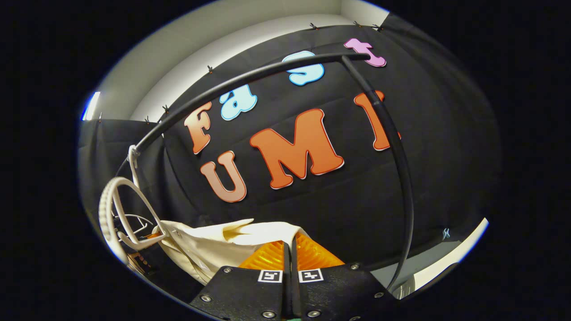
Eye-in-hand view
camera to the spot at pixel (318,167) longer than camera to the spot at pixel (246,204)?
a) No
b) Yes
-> a)
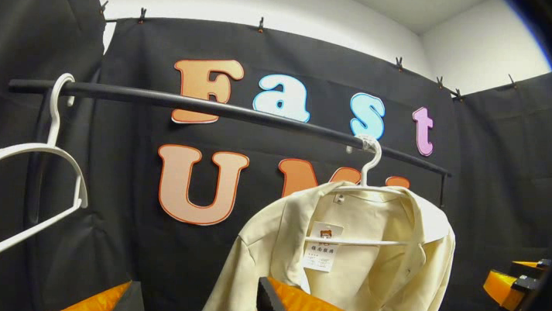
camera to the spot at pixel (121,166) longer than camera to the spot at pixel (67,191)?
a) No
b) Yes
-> b)
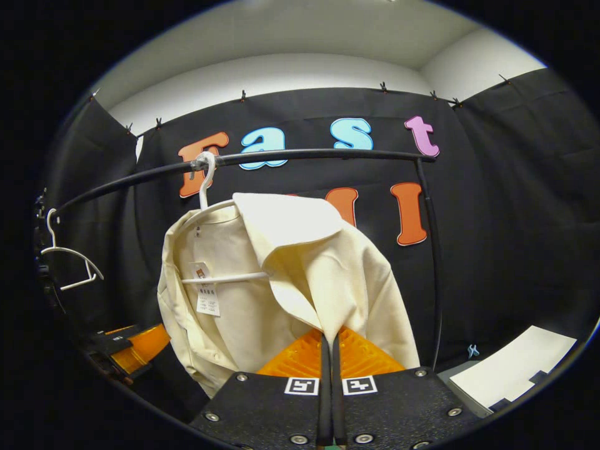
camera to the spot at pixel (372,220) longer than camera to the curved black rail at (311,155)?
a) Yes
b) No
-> a)
